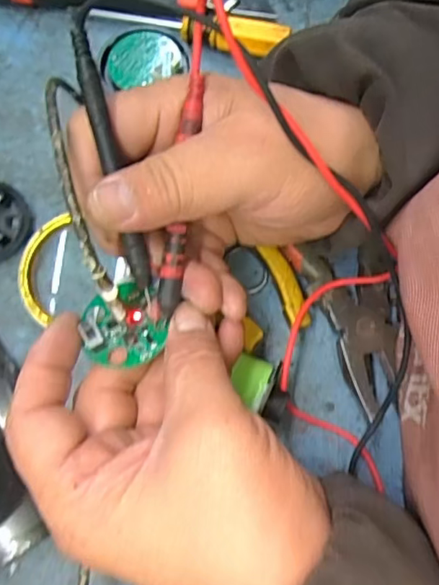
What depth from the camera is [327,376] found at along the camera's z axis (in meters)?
0.30

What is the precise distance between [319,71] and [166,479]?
171 mm

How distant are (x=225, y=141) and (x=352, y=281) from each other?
118 mm

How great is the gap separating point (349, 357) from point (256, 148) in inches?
5.14

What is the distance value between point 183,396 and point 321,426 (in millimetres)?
112

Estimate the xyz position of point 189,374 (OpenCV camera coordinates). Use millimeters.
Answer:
(-11, 31, 214)

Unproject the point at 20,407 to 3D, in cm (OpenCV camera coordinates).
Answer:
(-7.5, 4.3, 21.9)

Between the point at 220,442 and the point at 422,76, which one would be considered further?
the point at 422,76

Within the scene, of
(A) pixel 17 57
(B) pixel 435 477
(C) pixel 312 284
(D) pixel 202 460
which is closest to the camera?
(D) pixel 202 460

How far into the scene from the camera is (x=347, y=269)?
30.5cm

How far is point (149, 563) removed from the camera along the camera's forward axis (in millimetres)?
196

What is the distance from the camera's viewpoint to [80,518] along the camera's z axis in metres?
0.20

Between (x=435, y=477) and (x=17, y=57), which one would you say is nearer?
(x=435, y=477)

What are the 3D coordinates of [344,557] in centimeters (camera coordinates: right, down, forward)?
(4.2, 8.7, 18.7)

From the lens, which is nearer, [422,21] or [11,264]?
[422,21]

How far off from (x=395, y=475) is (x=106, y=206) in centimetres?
20.0

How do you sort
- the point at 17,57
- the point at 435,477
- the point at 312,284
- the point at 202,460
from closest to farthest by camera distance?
the point at 202,460
the point at 435,477
the point at 312,284
the point at 17,57

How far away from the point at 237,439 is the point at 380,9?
21.0cm

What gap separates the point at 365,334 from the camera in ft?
0.94

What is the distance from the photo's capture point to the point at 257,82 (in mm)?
189

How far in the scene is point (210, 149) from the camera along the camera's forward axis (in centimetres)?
20.7

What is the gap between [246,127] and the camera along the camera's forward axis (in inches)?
8.13

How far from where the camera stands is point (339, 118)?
0.23m
